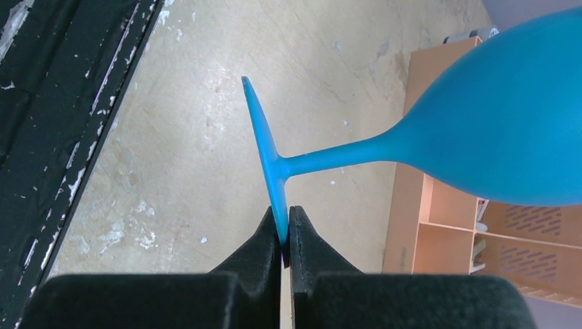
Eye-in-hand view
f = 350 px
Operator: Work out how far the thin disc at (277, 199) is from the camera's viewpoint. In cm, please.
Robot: I'd say 11 centimetres.
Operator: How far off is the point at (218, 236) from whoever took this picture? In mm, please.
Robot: Looks like 290 millimetres.
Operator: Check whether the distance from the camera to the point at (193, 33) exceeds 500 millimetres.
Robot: nope
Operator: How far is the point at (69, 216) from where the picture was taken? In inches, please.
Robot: Somewhere near 8 inches.
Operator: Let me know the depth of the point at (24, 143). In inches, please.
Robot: 8 inches from the camera.
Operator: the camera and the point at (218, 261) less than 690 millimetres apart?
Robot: yep
